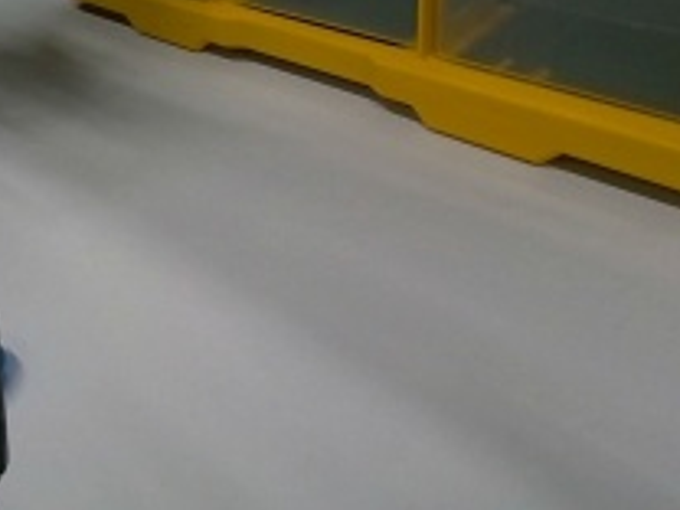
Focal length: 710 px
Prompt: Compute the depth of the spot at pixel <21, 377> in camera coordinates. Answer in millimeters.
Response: Maybe 205 millimeters.

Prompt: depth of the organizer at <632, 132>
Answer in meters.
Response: That's 0.246 meters.

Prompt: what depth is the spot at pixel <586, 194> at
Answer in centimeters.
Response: Around 25.8 centimeters.

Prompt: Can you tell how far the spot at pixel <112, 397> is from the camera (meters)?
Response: Looks like 0.198 meters.

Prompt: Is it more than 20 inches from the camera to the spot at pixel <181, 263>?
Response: no

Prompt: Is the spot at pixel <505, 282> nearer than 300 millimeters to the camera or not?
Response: yes

